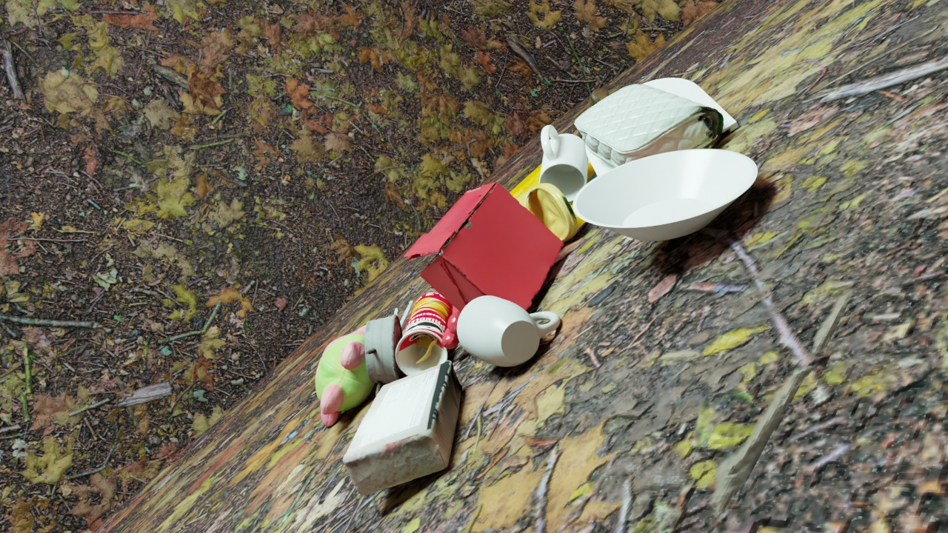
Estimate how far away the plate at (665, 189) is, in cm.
66.9
